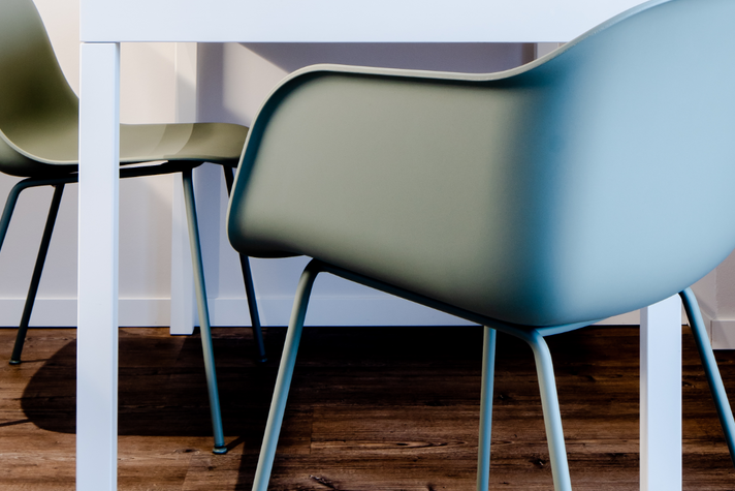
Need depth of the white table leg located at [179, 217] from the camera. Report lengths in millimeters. Relative to the camera, the white table leg located at [179, 217] sits at a depth of 2368 millimeters.
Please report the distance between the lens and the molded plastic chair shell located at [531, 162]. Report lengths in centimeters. The molded plastic chair shell located at [531, 162] has a depth from the camera of 116.9 centimeters.
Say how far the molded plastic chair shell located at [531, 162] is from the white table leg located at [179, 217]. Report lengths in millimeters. The segment joining the molded plastic chair shell located at [531, 162] and the white table leg located at [179, 217] has a length of 1340 millimeters.
